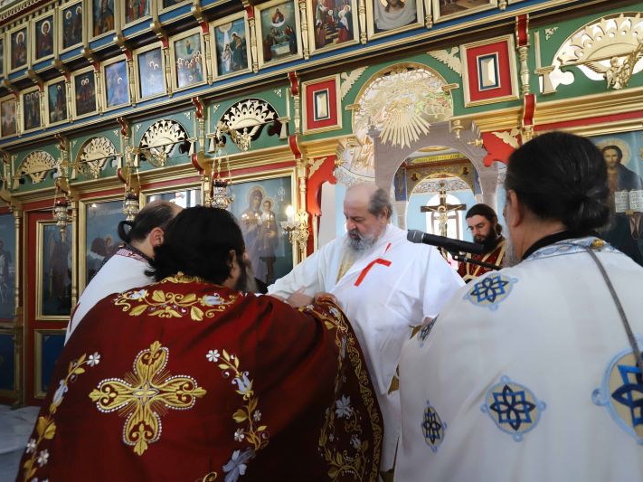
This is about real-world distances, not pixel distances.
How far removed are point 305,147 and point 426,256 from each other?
297 cm

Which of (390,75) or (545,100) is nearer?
(545,100)

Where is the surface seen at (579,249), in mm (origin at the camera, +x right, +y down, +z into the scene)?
(669, 21, 1045)

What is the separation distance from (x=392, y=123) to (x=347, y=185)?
6.00 feet

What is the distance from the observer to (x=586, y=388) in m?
0.89

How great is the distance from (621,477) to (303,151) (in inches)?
183

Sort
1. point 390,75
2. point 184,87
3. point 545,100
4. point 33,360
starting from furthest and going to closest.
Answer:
point 33,360 > point 184,87 > point 390,75 > point 545,100

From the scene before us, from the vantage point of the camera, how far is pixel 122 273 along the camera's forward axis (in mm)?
2085

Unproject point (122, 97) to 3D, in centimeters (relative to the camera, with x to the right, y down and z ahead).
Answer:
(-323, -234, 681)

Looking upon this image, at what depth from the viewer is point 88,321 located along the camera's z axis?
144 cm

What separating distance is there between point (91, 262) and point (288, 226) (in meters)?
4.24

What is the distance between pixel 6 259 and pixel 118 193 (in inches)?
130

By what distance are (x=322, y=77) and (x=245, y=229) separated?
217 centimetres

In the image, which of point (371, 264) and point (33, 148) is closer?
point (371, 264)

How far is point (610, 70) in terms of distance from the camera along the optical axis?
11.8 ft

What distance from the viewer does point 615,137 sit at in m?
3.62

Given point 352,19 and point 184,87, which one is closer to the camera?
point 352,19

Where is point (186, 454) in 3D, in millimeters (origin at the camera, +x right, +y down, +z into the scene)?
(-386, 613, 1198)

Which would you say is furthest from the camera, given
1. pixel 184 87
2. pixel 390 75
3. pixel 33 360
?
pixel 33 360

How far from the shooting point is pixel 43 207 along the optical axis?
307 inches

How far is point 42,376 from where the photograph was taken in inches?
301

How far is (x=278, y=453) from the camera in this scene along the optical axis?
1475 millimetres

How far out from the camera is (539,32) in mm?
3974
